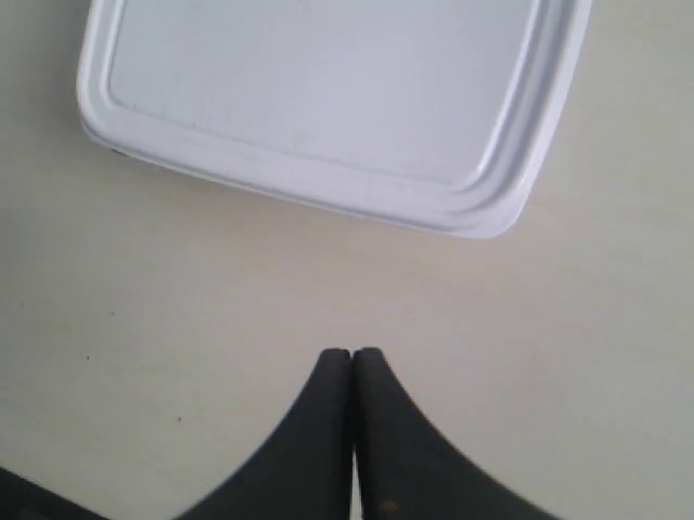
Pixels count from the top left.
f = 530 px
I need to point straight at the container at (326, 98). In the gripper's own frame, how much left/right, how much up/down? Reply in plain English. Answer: The alignment correction needed for the container at (326, 98) in the gripper's own frame is 0.7 cm left and 5.3 cm up.
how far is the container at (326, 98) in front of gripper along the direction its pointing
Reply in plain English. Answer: In the pointing direction, the distance still to close between the jaws and the container at (326, 98) is 11.2 cm.
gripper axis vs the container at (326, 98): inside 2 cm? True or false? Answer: False
